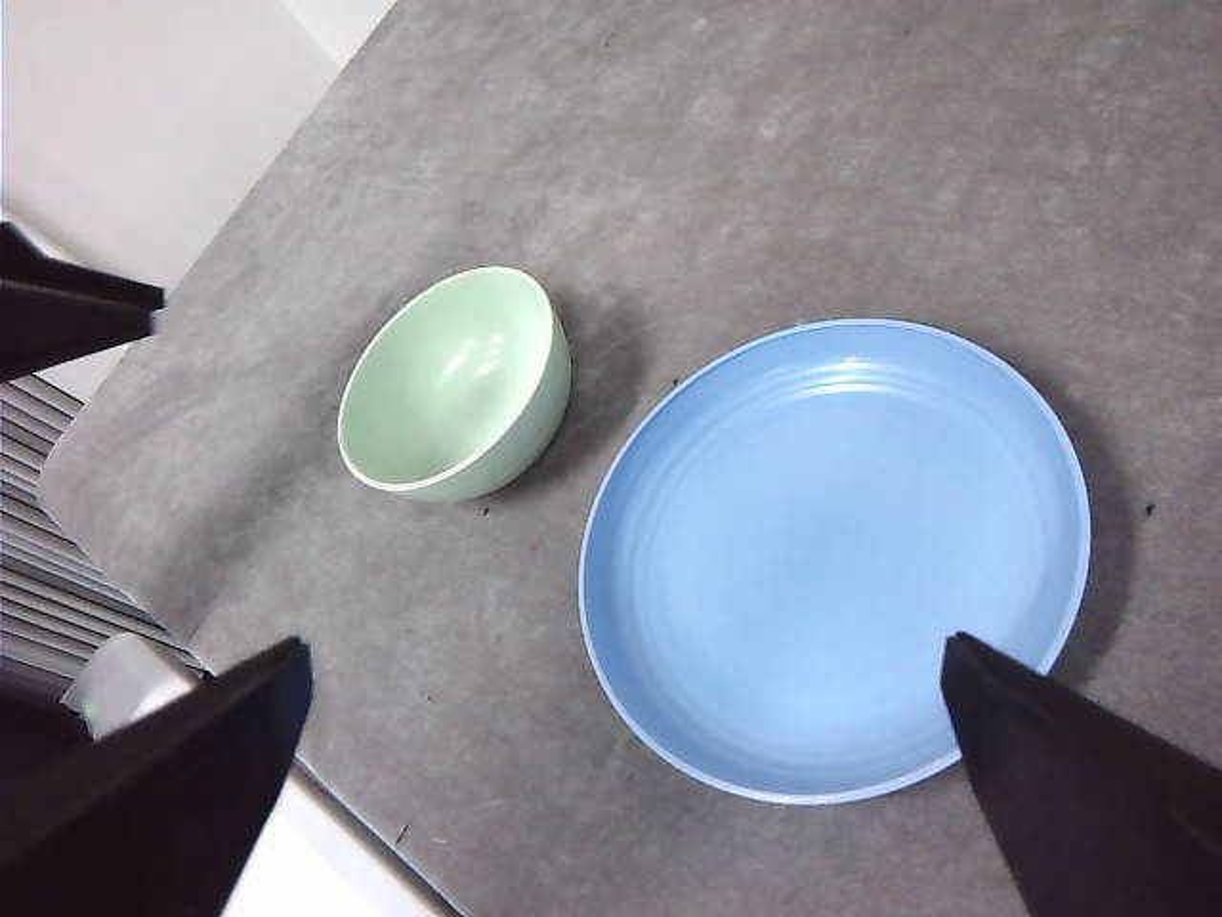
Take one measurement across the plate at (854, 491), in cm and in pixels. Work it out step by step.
Actual size ≈ 19.3 cm
Edges: (644, 742), (1018, 376)
Size in the image = √((1018 - 644)² + (742 - 376)²) = 523 px
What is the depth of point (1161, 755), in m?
0.09
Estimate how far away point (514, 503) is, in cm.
44.6
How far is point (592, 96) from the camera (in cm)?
59.7
